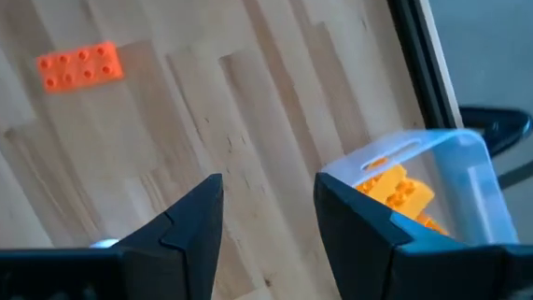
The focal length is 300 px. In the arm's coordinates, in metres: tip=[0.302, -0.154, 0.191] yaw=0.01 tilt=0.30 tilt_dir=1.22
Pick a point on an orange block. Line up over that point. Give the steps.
Orange block: pixel (83, 67)
Spot straight below the gripper: (233, 137)
Error right in the picture ≈ -0.132 m
Error up in the picture ≈ 0.065 m
Picture right, in the arm's axes = (cos(yaw), sin(yaw)) = (cos(0.01), sin(0.01)) = (1.000, 0.010)
Picture up, in the arm's axes = (-sin(yaw), cos(yaw)) = (-0.010, 1.000)
Move = error right × picture right + error up × picture up = -0.132 × (1.000, 0.010) + 0.065 × (-0.010, 1.000) = (-0.133, 0.064) m
Goal = tip + move = (0.302, -0.154) + (-0.133, 0.064) = (0.169, -0.090) m
Length of the move = √((-0.133)² + 0.064²) = 0.148 m
Lined up to begin with (within 0.02 m)? 0.148 ≥ 0.02, so no
